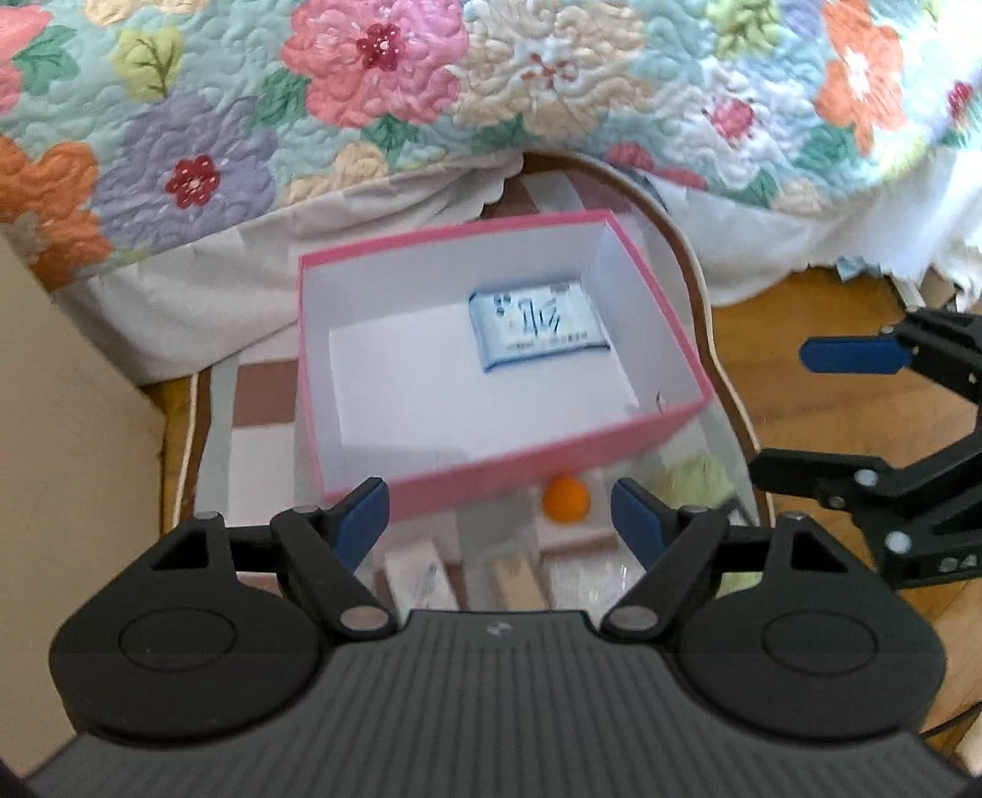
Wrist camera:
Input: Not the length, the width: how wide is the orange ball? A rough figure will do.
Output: About 4 centimeters.
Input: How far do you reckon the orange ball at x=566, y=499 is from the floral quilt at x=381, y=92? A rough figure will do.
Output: About 36 centimeters.
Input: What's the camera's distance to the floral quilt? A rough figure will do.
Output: About 32 centimeters.
